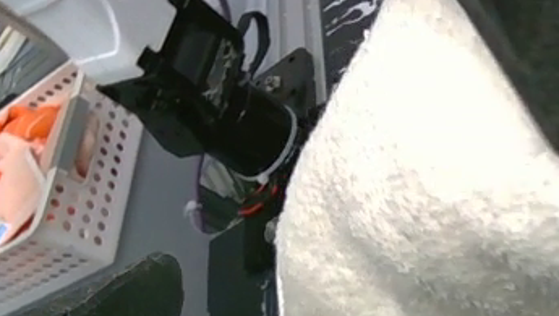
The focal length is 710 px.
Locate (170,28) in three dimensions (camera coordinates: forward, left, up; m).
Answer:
(0.460, 0.064, 0.080)

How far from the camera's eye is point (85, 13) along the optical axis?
0.426 meters

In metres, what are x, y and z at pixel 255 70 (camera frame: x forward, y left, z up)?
(0.618, 0.018, 0.074)

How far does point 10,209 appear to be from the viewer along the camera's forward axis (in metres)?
0.672

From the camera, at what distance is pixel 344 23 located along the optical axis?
59.3cm

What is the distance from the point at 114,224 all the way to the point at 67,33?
284 millimetres

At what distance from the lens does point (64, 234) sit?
0.643 m

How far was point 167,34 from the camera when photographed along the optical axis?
0.458 metres

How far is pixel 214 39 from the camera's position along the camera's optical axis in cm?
47.4

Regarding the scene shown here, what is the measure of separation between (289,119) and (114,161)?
236 millimetres

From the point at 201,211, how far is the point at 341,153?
487 mm

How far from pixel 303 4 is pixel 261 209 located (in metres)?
0.222

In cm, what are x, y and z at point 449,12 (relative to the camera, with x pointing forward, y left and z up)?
(9.4, -2.3, 2.0)

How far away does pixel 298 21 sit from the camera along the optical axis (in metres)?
0.649

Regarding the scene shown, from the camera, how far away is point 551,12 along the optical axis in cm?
7.0

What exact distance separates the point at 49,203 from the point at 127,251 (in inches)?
2.99

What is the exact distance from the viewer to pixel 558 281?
0.087m
